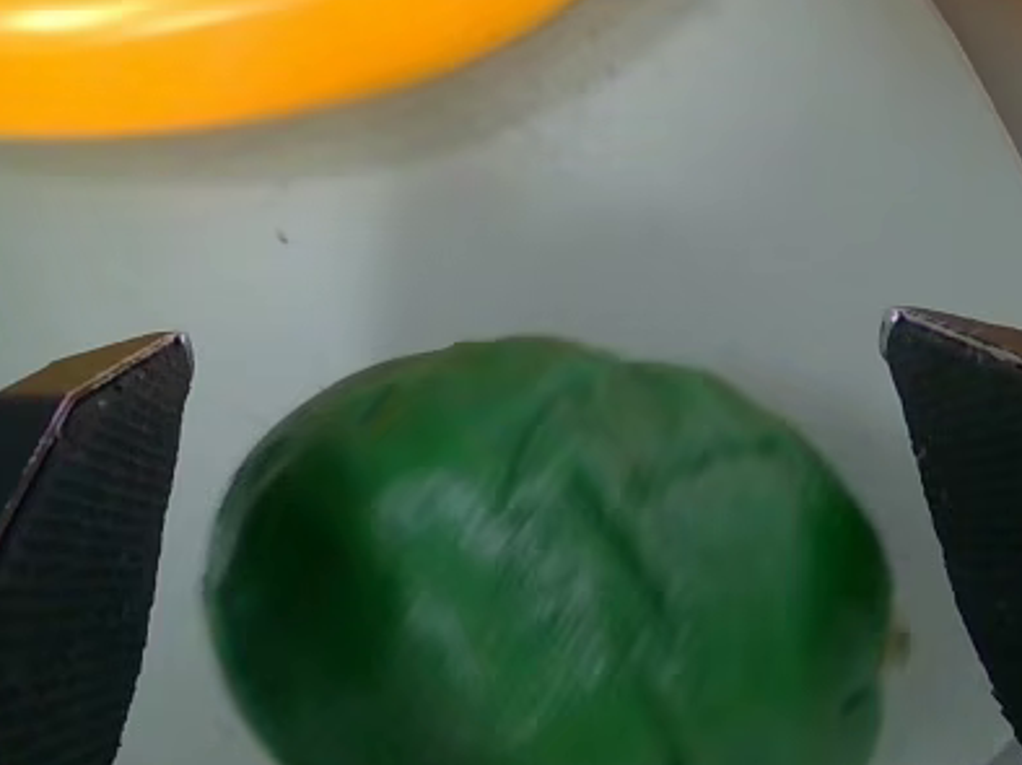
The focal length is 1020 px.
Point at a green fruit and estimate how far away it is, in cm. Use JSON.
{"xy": [543, 602], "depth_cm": 8.2}
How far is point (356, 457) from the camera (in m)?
0.092
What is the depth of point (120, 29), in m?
0.148
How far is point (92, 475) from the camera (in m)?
0.075
